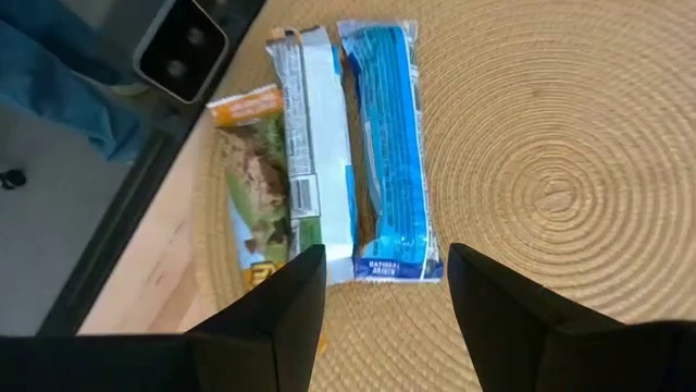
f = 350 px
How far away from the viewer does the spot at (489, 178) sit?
About 18 centimetres.
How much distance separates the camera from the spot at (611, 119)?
About 18 centimetres.
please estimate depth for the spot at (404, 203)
About 16 centimetres.
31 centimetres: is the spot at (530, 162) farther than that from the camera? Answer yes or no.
No.
